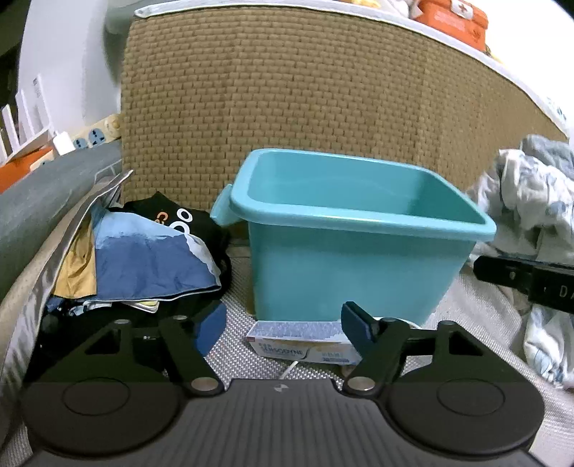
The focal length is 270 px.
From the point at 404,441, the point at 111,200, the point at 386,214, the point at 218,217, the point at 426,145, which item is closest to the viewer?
the point at 404,441

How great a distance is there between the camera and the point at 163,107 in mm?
373

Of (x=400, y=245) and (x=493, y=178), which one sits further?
(x=493, y=178)

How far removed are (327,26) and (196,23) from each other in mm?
215

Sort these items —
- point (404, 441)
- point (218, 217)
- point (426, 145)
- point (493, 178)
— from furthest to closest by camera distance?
point (426, 145) → point (493, 178) → point (218, 217) → point (404, 441)

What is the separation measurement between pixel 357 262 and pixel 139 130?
407 mm

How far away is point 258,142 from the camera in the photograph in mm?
411

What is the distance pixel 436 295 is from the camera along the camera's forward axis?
0.26 meters

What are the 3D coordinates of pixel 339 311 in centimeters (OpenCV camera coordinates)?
(5.8, 7.4, 26.8)

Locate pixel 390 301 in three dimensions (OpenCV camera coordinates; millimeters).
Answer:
(111, 64, 260)

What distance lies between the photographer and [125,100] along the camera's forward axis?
14.02 inches

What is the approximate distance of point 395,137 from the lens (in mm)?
415

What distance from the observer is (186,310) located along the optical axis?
26.9 cm

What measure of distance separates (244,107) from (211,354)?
0.35m

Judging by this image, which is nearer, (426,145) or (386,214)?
(386,214)

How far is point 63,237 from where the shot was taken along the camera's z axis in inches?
8.45

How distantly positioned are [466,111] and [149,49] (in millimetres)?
596

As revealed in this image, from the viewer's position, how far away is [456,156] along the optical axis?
16.80 inches

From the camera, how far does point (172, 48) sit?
330mm

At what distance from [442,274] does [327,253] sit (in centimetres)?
13.0

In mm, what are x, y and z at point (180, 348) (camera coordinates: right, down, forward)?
(-32, 33, 74)

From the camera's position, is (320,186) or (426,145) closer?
(320,186)

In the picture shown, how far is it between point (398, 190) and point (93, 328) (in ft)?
1.34
